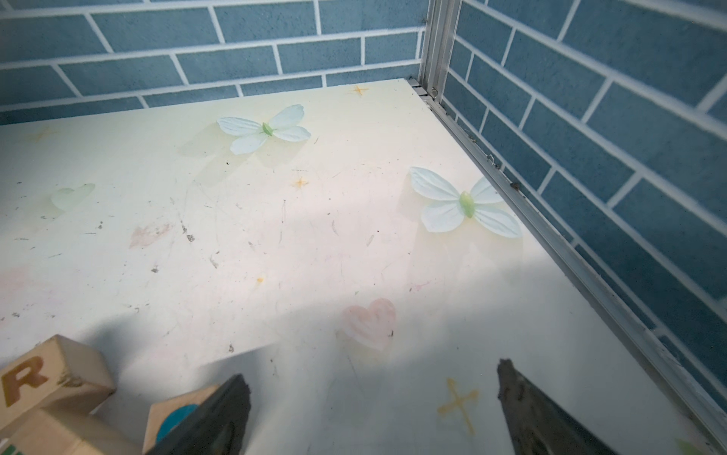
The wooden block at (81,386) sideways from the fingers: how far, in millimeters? 144 millimeters left
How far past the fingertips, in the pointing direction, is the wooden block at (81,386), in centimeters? around 1.9 centimeters
